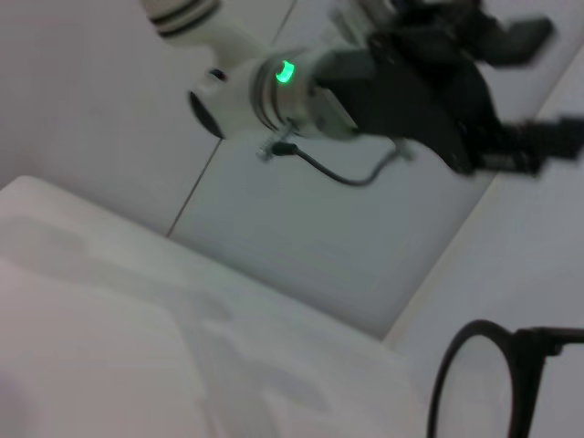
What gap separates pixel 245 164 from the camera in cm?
72.5

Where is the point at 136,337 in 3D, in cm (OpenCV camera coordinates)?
(-14.7, 10.6, 50.4)

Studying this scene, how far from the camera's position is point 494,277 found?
710 mm

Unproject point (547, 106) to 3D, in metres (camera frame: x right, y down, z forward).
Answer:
(0.339, -0.155, 0.757)

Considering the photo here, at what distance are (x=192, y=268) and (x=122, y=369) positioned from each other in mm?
258

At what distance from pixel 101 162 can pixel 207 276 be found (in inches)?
7.62

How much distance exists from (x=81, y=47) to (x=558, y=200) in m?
0.597

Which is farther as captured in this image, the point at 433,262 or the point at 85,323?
the point at 433,262

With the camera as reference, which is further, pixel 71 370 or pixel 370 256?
pixel 370 256

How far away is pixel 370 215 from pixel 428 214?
3.40 inches

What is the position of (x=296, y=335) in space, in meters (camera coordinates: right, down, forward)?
(-0.003, 0.145, 0.696)

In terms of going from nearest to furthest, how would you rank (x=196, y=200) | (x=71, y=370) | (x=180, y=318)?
1. (x=71, y=370)
2. (x=180, y=318)
3. (x=196, y=200)

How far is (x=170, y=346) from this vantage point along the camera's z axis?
0.522 m

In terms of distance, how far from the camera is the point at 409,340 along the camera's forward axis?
78.0cm

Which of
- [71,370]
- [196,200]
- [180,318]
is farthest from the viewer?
[196,200]

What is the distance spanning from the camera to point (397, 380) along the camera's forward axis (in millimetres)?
737

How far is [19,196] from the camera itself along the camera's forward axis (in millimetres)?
617

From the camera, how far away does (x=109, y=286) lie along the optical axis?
0.556 m

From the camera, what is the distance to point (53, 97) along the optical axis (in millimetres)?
661

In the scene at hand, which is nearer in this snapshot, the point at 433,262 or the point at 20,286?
the point at 20,286

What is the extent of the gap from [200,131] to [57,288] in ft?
0.919

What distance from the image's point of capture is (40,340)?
42.7 cm

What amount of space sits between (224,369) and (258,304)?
185mm
